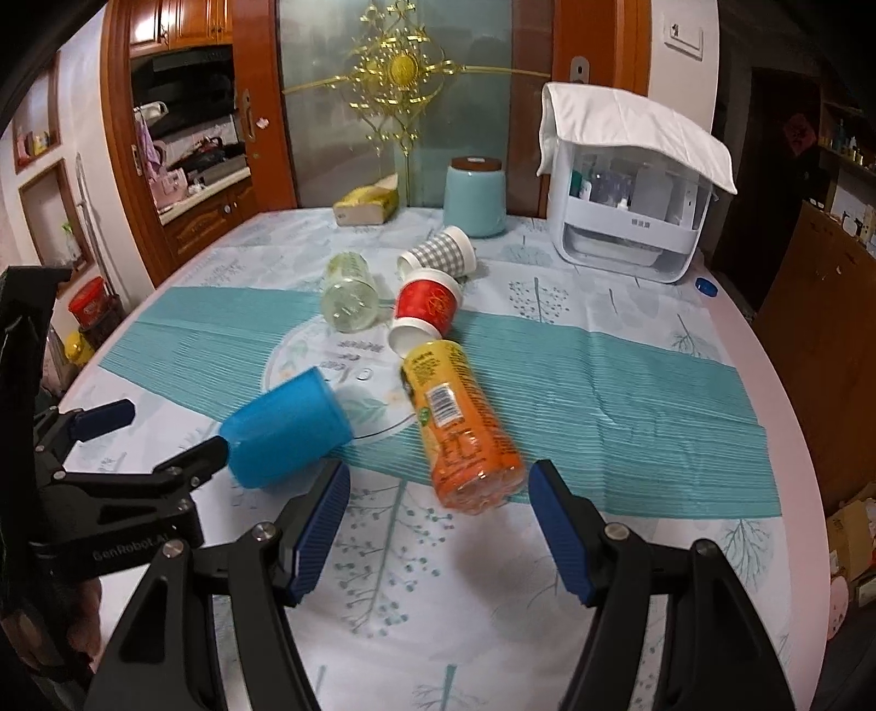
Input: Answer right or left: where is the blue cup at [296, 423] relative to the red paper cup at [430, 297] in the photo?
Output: left
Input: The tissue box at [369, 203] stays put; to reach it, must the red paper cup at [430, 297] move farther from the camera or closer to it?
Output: farther
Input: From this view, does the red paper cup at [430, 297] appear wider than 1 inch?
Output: yes
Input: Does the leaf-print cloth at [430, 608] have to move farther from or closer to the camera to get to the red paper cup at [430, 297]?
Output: farther
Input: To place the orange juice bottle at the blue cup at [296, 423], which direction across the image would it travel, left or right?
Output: left
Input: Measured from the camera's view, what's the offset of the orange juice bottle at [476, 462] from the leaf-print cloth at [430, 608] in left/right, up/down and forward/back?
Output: 1.1 inches to the right, 4.0 inches up and 0.5 inches forward
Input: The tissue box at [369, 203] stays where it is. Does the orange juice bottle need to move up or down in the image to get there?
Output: up
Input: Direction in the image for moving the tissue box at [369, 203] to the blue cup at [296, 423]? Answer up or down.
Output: down
